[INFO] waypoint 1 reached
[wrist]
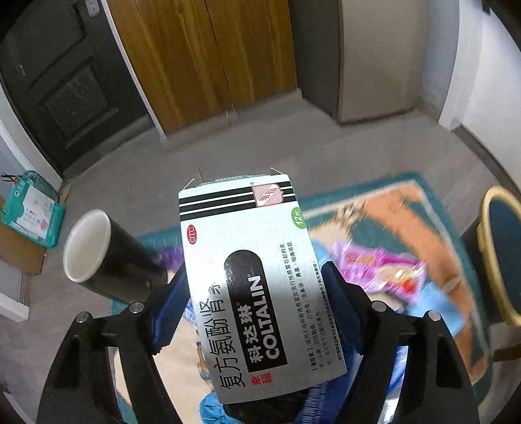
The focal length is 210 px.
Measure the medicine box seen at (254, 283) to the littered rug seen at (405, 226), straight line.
23.2 centimeters
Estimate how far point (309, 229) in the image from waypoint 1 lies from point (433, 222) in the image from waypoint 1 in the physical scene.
18.5 centimeters
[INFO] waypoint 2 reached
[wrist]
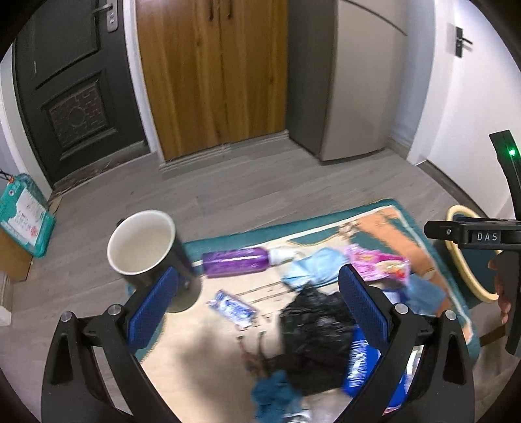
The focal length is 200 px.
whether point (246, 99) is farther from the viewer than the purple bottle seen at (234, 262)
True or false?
True
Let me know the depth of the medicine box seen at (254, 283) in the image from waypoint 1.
9.8 centimeters
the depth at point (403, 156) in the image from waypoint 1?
60.5 centimeters
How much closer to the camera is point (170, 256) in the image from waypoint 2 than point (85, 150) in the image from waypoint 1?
80.7 centimeters
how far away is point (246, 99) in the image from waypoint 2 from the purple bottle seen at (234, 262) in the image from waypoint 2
71.9 centimeters
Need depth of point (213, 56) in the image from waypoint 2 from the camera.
55.2 centimeters
